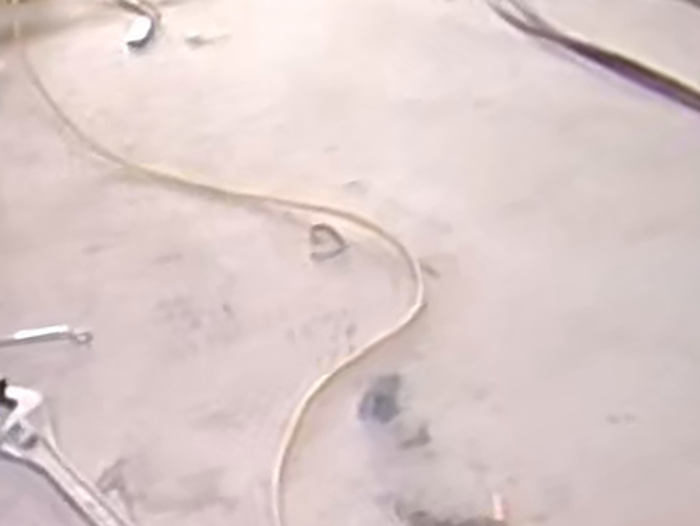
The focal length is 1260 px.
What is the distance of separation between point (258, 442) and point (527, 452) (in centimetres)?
24.3

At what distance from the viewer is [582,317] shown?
1297mm

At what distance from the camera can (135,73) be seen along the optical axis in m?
1.739

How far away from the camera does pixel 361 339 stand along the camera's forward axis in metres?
1.298

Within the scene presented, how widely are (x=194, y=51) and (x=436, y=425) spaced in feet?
2.637

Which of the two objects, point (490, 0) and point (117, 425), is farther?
point (490, 0)

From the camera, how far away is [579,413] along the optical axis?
1.182m

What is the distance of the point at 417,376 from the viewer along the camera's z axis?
1.295 meters

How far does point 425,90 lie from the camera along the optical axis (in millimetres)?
1978

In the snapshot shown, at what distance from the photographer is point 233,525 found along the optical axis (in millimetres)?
1051

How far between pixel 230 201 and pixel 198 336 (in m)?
0.268

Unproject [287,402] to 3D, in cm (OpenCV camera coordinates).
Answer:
(-5.9, 13.1, 119.0)

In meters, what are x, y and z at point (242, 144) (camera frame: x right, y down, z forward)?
(-0.140, -0.155, 1.635)

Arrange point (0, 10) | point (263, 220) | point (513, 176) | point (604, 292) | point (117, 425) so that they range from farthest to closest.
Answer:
point (0, 10) > point (513, 176) > point (263, 220) > point (604, 292) > point (117, 425)

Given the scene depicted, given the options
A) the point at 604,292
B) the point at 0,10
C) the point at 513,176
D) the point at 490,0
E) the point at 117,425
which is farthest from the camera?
the point at 490,0

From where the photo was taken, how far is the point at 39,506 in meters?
1.030

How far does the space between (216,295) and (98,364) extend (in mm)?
179

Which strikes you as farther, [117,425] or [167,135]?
[167,135]

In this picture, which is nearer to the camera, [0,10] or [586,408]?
[586,408]

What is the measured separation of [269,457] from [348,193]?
541 mm

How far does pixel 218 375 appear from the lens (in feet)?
3.991

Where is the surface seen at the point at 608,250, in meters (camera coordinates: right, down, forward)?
(0.278, -0.014, 1.421)

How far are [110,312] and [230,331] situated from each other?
0.124 metres
